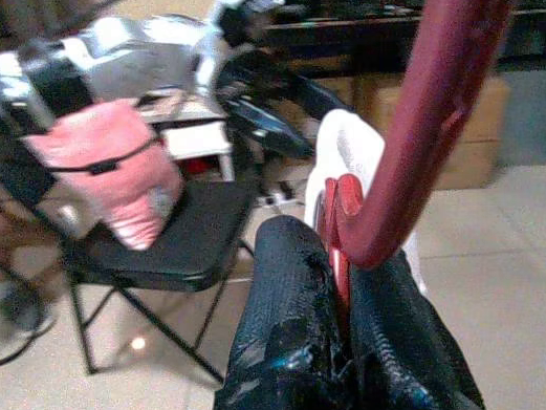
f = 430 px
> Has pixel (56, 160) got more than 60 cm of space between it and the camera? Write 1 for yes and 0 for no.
1
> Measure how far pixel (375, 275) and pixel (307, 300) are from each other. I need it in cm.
1.3
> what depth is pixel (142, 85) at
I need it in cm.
37.0
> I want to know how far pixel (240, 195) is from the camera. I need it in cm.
104.2
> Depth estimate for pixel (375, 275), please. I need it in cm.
6.9
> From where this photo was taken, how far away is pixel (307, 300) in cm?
6.5
